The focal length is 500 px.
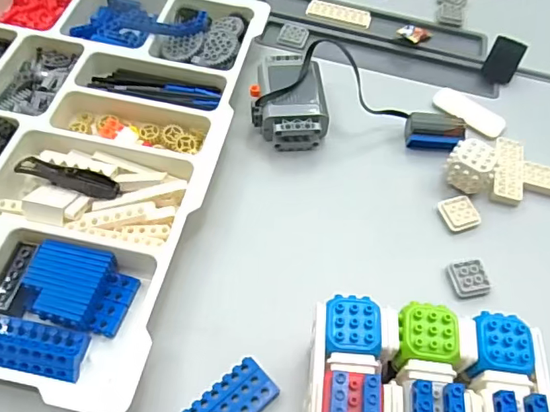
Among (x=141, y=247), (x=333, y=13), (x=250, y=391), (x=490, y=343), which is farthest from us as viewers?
(x=333, y=13)

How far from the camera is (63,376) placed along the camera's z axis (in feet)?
1.035

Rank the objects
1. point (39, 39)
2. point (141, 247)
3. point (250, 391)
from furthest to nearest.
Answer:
point (39, 39), point (141, 247), point (250, 391)

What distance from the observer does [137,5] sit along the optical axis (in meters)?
0.493

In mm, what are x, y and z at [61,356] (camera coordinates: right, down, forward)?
(-131, 92, 316)

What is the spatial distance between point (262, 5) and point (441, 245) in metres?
0.280

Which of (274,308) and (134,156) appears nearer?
(274,308)

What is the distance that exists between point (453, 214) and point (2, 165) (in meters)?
0.339

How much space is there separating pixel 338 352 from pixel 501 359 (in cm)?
8.7

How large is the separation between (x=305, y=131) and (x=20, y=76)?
0.240 metres

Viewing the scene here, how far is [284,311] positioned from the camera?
348 mm

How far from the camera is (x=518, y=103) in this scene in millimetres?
466

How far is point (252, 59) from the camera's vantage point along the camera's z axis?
0.486 m

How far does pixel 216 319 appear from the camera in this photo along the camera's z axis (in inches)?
13.66

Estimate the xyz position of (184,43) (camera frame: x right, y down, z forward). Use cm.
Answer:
(-8.1, -14.5, 45.3)

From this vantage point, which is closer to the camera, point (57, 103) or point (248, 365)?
point (248, 365)

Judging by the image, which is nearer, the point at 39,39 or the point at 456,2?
the point at 39,39

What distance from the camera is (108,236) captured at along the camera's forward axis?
0.353m

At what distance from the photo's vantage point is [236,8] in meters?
0.480

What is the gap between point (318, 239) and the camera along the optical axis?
0.380 meters

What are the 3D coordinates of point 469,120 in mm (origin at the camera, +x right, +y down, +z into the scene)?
(175, -77, 445)

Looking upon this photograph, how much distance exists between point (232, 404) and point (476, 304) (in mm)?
183

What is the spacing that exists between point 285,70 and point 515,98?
0.222 m
